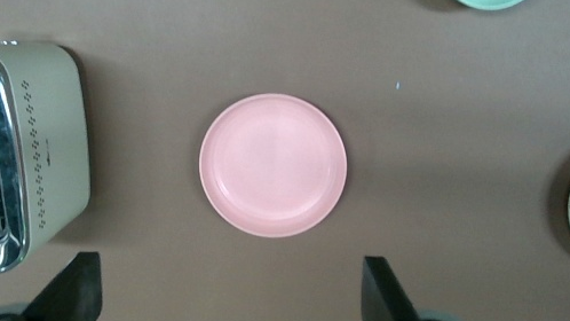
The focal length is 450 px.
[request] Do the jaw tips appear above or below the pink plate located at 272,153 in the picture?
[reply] Below.
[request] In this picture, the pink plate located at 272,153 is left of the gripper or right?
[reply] Right.
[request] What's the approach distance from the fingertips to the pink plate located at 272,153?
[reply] 44.3 cm.
